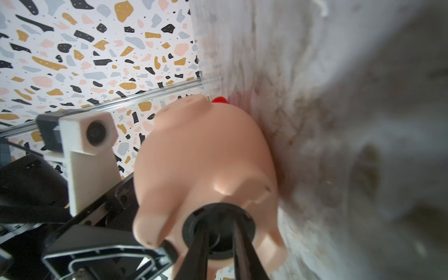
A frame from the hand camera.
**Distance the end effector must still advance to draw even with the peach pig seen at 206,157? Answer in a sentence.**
The fingertips would draw even with the peach pig seen at 206,157 after a forward move of 7mm.

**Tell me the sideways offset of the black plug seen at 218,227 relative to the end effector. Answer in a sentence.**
The left/right gap between the gripper fingers and the black plug seen at 218,227 measures 2mm left.

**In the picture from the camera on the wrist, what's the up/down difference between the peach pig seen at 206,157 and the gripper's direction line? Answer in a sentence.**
Measured in the wrist cam image, the peach pig seen at 206,157's vertical distance from the end effector's aim line is 42mm up.

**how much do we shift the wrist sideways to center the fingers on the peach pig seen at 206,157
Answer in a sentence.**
The side offset from the fingertips to the peach pig seen at 206,157 works out to 8mm left.

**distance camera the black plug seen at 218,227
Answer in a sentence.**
Looking through the camera, the black plug seen at 218,227 is about 90mm away.

